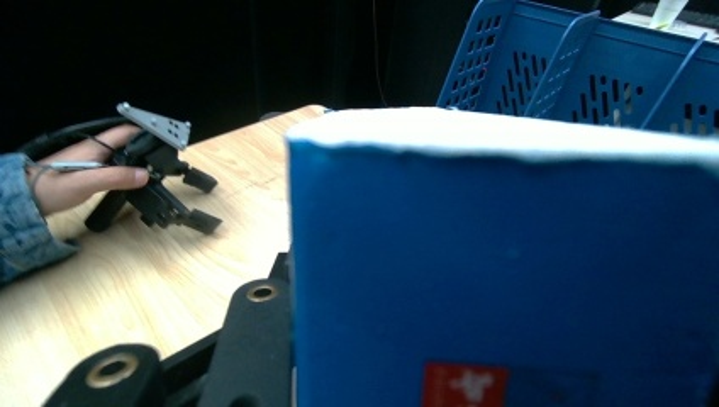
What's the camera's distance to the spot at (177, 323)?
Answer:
I'd say 35.2 centimetres.
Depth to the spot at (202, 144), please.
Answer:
Roughly 59.1 centimetres from the viewpoint.
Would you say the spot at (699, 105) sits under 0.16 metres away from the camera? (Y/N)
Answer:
N
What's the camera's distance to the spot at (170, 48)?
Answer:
The camera is 119.3 centimetres from the spot at (170, 48).
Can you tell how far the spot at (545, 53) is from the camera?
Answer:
Roughly 38.6 centimetres.
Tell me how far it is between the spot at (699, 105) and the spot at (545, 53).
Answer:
I get 14.1 centimetres.
